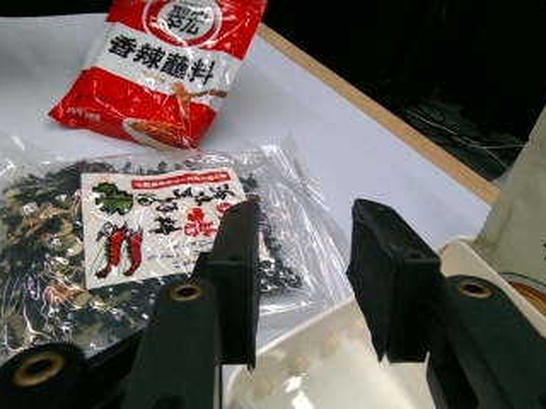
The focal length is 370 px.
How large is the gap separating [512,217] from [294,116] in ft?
0.864

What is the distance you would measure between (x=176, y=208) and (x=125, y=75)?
161 millimetres

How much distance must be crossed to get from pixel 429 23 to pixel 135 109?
1435mm

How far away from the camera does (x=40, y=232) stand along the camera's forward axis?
0.786 feet

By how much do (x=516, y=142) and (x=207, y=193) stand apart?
6.910ft

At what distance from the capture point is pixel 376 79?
5.301 ft

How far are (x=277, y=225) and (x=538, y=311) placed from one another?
18.3cm

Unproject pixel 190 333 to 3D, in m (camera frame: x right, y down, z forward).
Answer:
(-0.013, 0.020, 0.057)

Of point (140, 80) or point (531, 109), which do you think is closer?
point (140, 80)

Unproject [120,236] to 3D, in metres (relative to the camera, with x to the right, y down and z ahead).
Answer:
(-0.102, 0.021, 0.247)

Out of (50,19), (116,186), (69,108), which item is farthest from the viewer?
(50,19)

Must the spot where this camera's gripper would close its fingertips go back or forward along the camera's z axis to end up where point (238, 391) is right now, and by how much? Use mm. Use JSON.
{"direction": "forward", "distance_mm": 65}

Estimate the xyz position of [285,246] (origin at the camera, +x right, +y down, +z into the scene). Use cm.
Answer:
(1.0, 3.2, 28.4)

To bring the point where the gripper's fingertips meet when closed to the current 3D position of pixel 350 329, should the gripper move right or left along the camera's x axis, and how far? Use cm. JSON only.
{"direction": "right", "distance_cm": 4.2}

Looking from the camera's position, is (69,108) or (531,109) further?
(531,109)

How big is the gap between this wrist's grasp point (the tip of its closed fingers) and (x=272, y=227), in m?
0.180

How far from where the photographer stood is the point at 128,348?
0.064 metres

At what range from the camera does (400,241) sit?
79 mm

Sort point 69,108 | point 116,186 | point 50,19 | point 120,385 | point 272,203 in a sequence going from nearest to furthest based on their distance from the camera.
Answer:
point 120,385 < point 116,186 < point 272,203 < point 69,108 < point 50,19

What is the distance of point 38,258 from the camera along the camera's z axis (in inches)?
8.99

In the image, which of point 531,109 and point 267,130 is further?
point 531,109

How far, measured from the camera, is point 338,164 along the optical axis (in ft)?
1.288

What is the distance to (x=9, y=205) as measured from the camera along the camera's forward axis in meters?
0.254

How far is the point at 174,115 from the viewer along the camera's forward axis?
34.8 centimetres

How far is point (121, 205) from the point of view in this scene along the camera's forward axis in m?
0.265

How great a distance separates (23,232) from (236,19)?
26.9 cm

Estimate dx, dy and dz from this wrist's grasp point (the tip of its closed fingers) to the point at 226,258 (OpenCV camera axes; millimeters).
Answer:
(-18, 4, -39)
